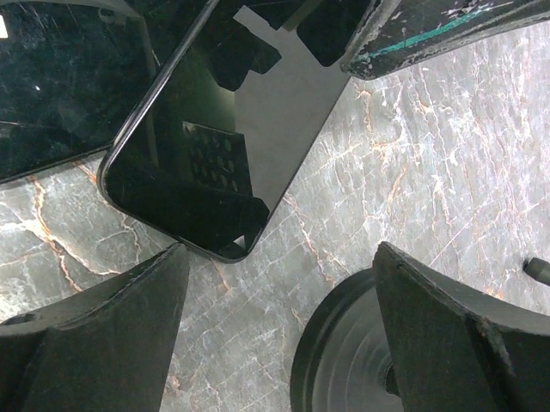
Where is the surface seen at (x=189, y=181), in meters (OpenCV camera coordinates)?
(-0.032, -0.009, 0.142)

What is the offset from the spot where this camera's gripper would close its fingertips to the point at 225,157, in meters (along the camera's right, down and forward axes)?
(-0.022, -0.037, 0.001)

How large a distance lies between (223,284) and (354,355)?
8.0 cm

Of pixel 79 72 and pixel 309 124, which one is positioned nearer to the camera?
pixel 79 72

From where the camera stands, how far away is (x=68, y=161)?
0.126 m

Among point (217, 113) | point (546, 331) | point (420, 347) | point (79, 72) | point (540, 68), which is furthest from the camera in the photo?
point (540, 68)

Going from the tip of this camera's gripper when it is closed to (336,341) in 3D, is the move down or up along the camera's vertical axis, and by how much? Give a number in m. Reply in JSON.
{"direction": "down", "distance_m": 0.050}

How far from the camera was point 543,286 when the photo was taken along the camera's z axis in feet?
1.130

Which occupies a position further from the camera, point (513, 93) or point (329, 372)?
point (513, 93)

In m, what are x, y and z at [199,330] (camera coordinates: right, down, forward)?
(-0.033, 0.054, 0.162)

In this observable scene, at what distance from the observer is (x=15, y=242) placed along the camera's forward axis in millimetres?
125

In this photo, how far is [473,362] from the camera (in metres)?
0.070

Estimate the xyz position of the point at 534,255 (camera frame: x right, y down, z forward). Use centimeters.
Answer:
(23.6, 4.5, 32.9)

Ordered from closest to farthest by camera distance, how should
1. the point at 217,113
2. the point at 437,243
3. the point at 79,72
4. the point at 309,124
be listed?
the point at 79,72 → the point at 217,113 → the point at 309,124 → the point at 437,243

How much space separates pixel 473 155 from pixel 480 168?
0.013 metres

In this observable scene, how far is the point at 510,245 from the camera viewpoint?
11.98 inches

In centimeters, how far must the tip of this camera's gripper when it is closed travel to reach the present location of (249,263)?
2.8

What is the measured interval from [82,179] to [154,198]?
0.026 meters

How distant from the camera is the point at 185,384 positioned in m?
0.160

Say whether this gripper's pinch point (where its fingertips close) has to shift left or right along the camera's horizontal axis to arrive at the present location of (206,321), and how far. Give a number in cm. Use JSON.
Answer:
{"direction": "left", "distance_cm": 3.2}

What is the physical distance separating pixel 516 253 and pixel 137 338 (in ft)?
1.058

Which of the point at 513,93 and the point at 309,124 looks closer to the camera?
the point at 309,124

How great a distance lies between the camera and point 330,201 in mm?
195

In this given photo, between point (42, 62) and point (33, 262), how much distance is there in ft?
0.216

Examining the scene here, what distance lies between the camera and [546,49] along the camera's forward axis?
309 mm

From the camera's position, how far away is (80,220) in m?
0.134

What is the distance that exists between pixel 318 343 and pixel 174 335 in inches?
3.27
